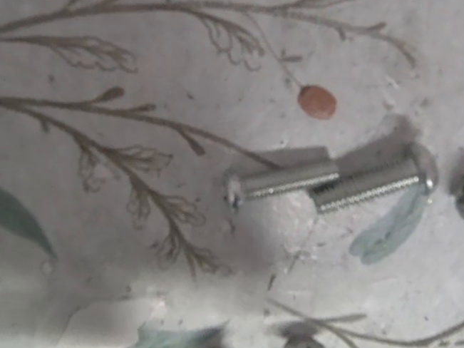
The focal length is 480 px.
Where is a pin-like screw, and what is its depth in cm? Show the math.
Location: (407, 172)
Opposite edges: (326, 185), (436, 166)
Size in the image = √((436 − 326)² + (185 − 166)²) = 112 px
Actual size ≈ 2.3 cm
Depth = focal length × actual size / size in the image = 480 × 2.3 / 112 = 9.9 cm
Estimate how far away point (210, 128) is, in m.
0.09
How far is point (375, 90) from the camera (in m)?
0.09
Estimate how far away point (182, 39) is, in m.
0.08
